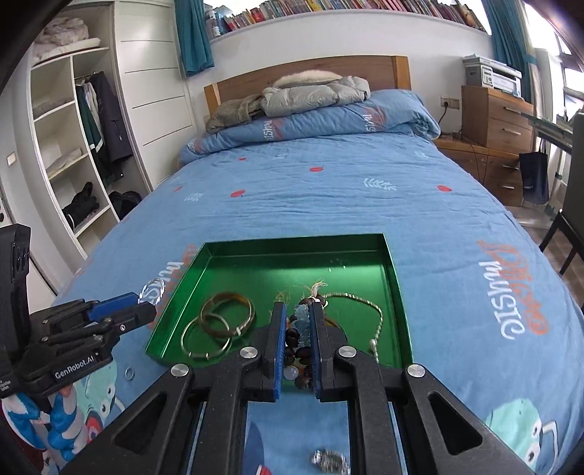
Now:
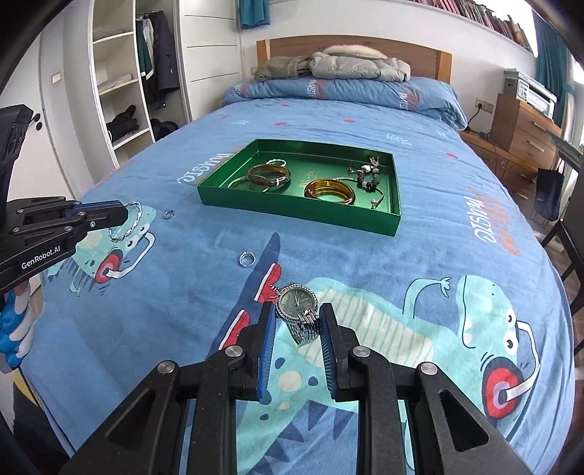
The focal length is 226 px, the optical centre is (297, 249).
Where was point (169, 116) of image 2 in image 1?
[129, 186]
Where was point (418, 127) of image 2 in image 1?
[394, 155]
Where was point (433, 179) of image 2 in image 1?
[439, 250]
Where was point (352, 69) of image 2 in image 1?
[307, 100]
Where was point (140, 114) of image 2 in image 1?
[97, 191]
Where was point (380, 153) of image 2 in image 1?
[366, 235]
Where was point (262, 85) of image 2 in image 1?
[215, 137]
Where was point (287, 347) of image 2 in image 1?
out of view
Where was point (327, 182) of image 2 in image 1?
hidden
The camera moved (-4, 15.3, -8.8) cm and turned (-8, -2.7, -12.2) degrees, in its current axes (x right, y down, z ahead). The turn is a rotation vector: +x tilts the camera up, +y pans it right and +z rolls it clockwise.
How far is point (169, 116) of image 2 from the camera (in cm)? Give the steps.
In image 1: (129, 186)
Lens distortion: too large to triangulate
Estimated depth ~ 134.5 cm
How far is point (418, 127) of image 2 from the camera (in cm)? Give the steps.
In image 1: (394, 155)
Lens distortion: too large to triangulate
Estimated depth ~ 74.5 cm
